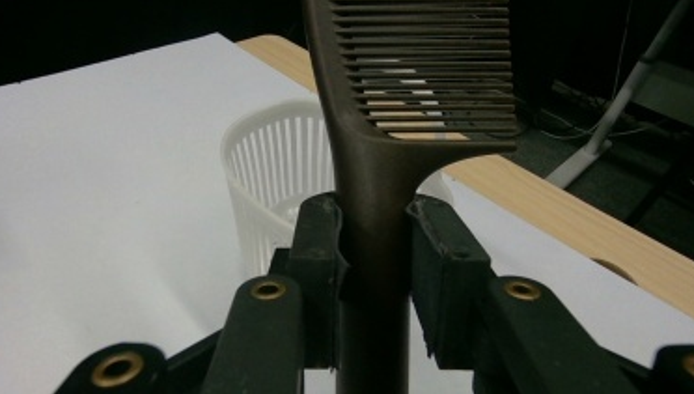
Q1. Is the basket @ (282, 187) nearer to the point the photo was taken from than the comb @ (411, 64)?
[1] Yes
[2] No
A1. 2

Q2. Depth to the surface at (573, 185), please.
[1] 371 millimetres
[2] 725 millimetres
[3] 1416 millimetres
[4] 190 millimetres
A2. 3

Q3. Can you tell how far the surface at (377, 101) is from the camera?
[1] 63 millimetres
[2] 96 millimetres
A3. 2

